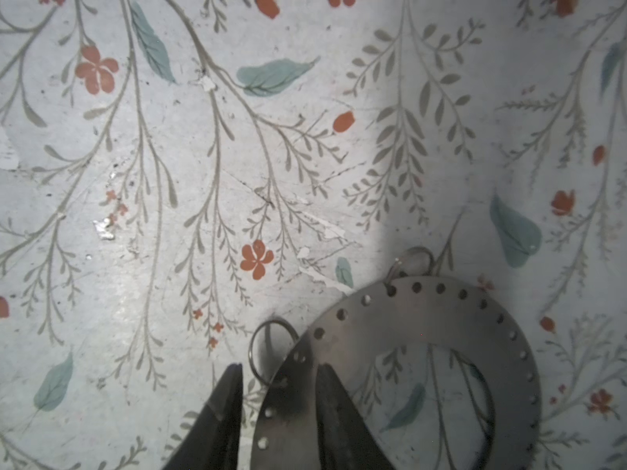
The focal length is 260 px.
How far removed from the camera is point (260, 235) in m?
0.106

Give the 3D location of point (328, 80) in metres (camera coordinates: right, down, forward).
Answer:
(0.005, -0.057, 0.104)

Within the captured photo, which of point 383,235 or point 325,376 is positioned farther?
point 383,235

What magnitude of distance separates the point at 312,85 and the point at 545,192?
11.1 centimetres

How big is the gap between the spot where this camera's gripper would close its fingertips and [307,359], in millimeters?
22

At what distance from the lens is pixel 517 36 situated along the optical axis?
0.117 meters

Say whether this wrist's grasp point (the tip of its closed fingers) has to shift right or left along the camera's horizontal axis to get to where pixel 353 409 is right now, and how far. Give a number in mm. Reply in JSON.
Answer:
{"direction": "right", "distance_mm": 24}

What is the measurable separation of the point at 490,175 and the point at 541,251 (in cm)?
4.2

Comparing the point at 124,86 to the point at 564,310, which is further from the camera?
the point at 564,310

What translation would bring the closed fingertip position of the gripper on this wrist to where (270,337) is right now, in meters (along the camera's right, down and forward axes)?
(-0.006, -0.008, 0.017)

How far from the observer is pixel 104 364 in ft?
0.324

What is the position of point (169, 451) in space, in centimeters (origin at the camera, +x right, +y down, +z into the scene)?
(-6.3, 8.8, 10.9)

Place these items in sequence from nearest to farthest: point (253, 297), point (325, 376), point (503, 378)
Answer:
point (325, 376) → point (253, 297) → point (503, 378)

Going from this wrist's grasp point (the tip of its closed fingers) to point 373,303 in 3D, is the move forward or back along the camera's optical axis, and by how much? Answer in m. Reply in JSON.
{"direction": "forward", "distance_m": 0.023}

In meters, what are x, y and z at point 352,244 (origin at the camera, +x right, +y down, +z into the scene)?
(0.016, 0.004, 0.114)

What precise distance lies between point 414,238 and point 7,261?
0.162 m

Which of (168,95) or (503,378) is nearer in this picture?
(168,95)

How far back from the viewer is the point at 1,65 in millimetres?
79

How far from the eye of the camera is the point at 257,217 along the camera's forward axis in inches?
4.11

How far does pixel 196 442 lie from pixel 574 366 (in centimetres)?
17.3

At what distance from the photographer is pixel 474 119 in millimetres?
118

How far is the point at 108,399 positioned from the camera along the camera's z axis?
101 millimetres

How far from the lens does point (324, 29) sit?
0.101 m

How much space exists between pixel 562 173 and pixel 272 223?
0.128 meters

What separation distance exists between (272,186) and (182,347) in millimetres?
73

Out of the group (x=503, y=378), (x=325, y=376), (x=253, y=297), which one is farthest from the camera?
(x=503, y=378)

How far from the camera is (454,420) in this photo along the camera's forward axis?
0.444ft
